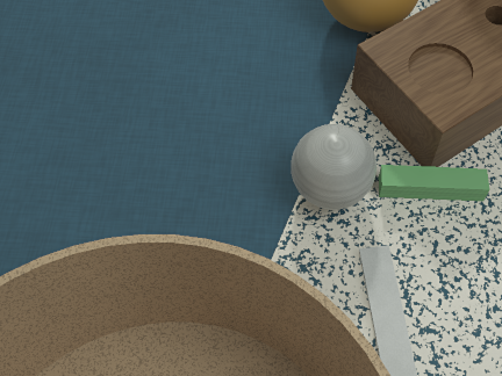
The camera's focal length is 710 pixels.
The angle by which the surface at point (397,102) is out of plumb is 0 degrees.
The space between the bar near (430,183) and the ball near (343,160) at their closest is 0.2 inches.
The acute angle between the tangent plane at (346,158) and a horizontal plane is 23 degrees.
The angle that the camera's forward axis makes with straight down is 29 degrees.
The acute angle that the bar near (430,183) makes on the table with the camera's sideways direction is 4 degrees.
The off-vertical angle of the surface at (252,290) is 4 degrees.
